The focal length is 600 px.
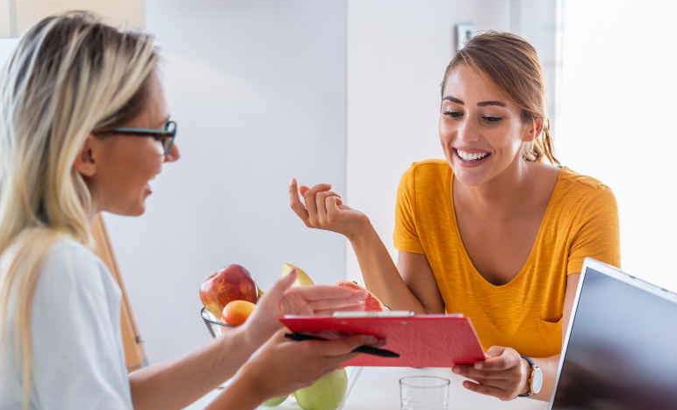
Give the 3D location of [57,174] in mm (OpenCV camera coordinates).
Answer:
(-337, -37, 727)

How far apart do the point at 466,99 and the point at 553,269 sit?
1.45ft

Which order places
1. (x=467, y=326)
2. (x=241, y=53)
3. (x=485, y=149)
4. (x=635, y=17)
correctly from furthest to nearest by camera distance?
(x=635, y=17)
(x=241, y=53)
(x=485, y=149)
(x=467, y=326)

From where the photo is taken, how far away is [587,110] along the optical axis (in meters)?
3.12

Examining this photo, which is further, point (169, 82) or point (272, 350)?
point (169, 82)

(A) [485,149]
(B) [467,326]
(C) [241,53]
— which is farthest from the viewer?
(C) [241,53]

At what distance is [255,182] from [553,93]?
1780 mm

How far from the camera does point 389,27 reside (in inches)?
94.9

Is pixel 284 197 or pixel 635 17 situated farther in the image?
pixel 635 17

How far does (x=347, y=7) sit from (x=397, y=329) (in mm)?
1644

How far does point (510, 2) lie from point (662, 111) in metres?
1.08

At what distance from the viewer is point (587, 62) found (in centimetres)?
310

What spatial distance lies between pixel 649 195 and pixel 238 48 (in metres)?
2.10

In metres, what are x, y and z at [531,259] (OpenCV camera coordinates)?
(0.46, 0.13, 1.43)

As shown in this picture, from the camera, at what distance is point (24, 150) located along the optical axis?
0.73 m

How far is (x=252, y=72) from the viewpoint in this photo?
2281 mm

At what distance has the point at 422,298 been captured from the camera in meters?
1.58

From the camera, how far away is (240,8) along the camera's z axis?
2268 millimetres

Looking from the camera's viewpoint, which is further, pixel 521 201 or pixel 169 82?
pixel 169 82

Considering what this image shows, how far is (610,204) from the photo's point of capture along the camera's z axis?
136 cm

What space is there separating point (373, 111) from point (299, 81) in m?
0.32

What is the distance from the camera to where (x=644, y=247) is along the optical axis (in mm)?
2999

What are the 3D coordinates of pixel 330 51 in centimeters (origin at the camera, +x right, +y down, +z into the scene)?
(-3, -55, 217)
